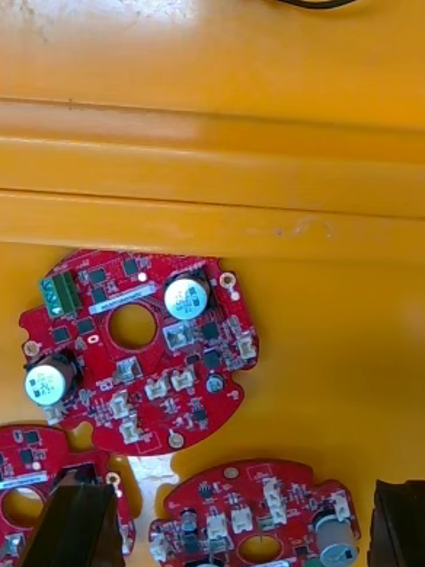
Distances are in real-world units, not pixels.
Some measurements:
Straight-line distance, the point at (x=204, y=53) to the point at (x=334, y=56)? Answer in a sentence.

The straight-line distance between the point at (x=204, y=53) and the point at (x=334, y=56) is 4.8 cm.

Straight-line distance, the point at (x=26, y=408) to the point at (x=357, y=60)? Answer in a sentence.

The straight-line distance between the point at (x=26, y=408) and the point at (x=357, y=60) is 19.8 cm.

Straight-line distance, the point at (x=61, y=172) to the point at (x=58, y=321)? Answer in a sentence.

The straight-line distance between the point at (x=61, y=172) and the point at (x=58, y=321) is 9.2 cm.

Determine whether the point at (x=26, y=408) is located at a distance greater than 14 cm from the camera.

Yep

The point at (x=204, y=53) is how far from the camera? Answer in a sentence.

The point at (x=204, y=53) lies at roughly 20.3 cm from the camera.

